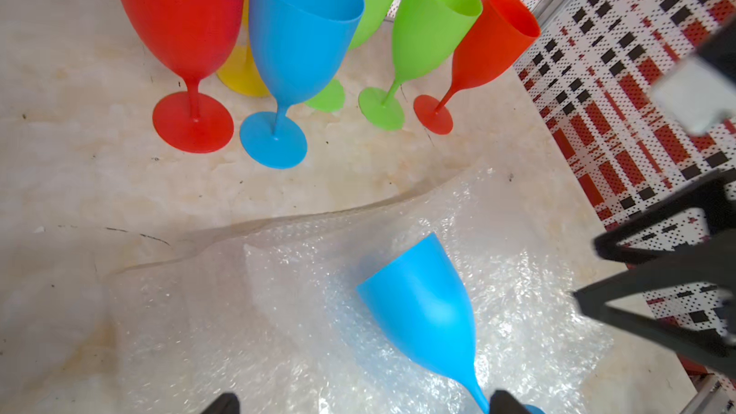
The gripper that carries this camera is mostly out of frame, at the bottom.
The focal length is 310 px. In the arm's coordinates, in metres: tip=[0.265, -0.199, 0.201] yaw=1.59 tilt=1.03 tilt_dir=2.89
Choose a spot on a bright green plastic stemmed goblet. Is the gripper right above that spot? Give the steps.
Bright green plastic stemmed goblet: pixel (441, 6)
Going straight down, the gripper lands at: (266, 413)
Gap right in the picture ≈ 0.092 m
Gap up in the picture ≈ 0.322 m
Picture right, in the arm's axes = (cos(yaw), sin(yaw)) = (cos(1.59), sin(1.59)) = (-0.019, 1.000)
Picture up, in the arm's axes = (-sin(yaw), cos(yaw)) = (-1.000, -0.019)
Move = gap right * picture right + gap up * picture up = 0.092 * (-0.019, 1.000) + 0.322 * (-1.000, -0.019) = (-0.324, 0.086) m
Goal = tip + move = (0.265, -0.199) + (-0.324, 0.086) = (-0.059, -0.113) m
Length of the move = sqrt((-0.324)^2 + 0.086^2) = 0.335 m
Lined up (within 0.02 m)? 0.335 >= 0.02, so no
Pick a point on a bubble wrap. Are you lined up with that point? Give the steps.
Bubble wrap: pixel (207, 315)
Going straight down, the gripper lands at: (266, 413)
Gap right in the picture ≈ -0.058 m
Gap up in the picture ≈ 0.067 m
Picture right, in the arm's axes = (cos(yaw), sin(yaw)) = (cos(1.59), sin(1.59)) = (-0.019, 1.000)
Picture up, in the arm's axes = (-sin(yaw), cos(yaw)) = (-1.000, -0.019)
Move = gap right * picture right + gap up * picture up = -0.058 * (-0.019, 1.000) + 0.067 * (-1.000, -0.019) = (-0.066, -0.059) m
Goal = tip + move = (0.265, -0.199) + (-0.066, -0.059) = (0.199, -0.258) m
Length of the move = sqrt((-0.066)^2 + (-0.059)^2) = 0.089 m
Lined up (within 0.02 m)? 0.089 >= 0.02, so no
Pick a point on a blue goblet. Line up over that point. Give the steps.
Blue goblet: pixel (292, 50)
Going straight down, the gripper lands at: (266, 413)
Gap right in the picture ≈ -0.035 m (as if seen from straight overhead; perspective puts the point's pixel right of the landing spot)
Gap up in the picture ≈ 0.217 m
Picture right, in the arm's axes = (cos(yaw), sin(yaw)) = (cos(1.59), sin(1.59)) = (-0.019, 1.000)
Picture up, in the arm's axes = (-sin(yaw), cos(yaw)) = (-1.000, -0.019)
Move = gap right * picture right + gap up * picture up = -0.035 * (-0.019, 1.000) + 0.217 * (-1.000, -0.019) = (-0.216, -0.039) m
Goal = tip + move = (0.265, -0.199) + (-0.216, -0.039) = (0.049, -0.238) m
Length of the move = sqrt((-0.216)^2 + (-0.039)^2) = 0.219 m
Lined up already (within 0.02 m)? 0.219 >= 0.02, so no
